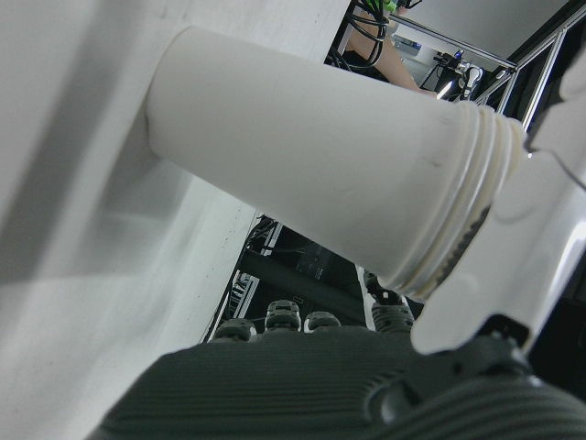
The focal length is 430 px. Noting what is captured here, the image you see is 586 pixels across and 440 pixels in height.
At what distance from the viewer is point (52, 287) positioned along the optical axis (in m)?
0.140

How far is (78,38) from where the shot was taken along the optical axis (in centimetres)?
10.4

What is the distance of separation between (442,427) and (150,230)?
16.7 centimetres

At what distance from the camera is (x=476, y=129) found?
111 mm

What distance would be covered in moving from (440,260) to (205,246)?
234 mm

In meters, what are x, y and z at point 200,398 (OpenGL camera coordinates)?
(-0.017, -0.032, -0.078)

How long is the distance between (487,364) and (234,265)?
45.0cm

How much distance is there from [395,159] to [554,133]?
0.138ft

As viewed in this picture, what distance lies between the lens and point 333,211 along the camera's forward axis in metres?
0.123

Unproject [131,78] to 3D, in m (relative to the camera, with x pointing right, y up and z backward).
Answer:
(-0.051, 0.046, -0.134)

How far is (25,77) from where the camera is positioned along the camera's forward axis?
0.094m

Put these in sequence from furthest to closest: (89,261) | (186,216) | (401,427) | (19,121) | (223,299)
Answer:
(223,299)
(186,216)
(89,261)
(19,121)
(401,427)

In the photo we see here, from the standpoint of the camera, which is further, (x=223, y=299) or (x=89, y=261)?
(x=223, y=299)

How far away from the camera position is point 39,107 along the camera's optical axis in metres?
0.101

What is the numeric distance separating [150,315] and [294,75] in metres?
0.186

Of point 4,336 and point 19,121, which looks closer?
point 19,121

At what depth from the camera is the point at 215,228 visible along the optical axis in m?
0.330

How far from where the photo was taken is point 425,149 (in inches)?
4.44

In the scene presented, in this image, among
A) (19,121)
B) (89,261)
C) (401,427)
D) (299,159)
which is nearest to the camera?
(401,427)

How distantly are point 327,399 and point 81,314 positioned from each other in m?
0.131

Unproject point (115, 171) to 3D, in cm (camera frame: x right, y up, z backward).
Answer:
(-6.2, 1.8, -14.8)

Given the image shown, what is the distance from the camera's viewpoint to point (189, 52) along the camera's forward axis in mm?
143

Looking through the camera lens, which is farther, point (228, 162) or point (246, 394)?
point (228, 162)
